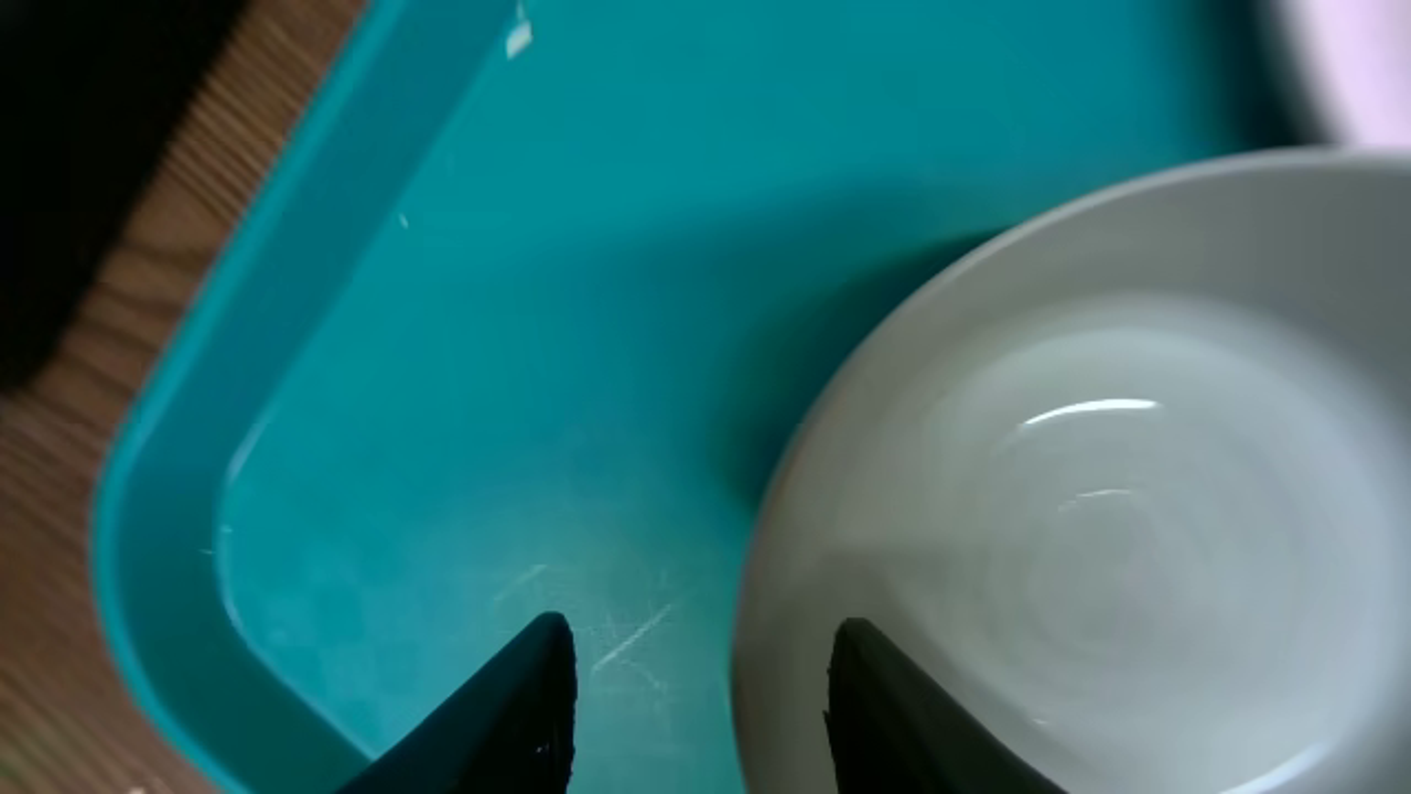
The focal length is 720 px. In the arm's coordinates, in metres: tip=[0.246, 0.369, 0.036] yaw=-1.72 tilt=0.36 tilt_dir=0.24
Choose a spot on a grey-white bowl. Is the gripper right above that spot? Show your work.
Grey-white bowl: at (1103, 508)
Going straight down, the gripper lands at: (732, 552)
Error right in the picture ≈ 0.064 m
Error up in the picture ≈ 0.014 m
Picture right, in the arm's axes = (cos(yaw), sin(yaw)) = (cos(-1.72), sin(-1.72)) = (-0.149, -0.989)
Picture up, in the arm's axes = (-sin(yaw), cos(yaw)) = (0.989, -0.149)
Move = error right · picture right + error up · picture up = 0.064 · (-0.149, -0.989) + 0.014 · (0.989, -0.149) = (0.004, -0.065) m
New position = tip + move = (0.246, 0.369) + (0.004, -0.065) = (0.250, 0.304) m
Length of the move = √(0.004² + (-0.065)²) = 0.065 m
Lined up (within 0.02 m)? 0.065 ≥ 0.02, so no
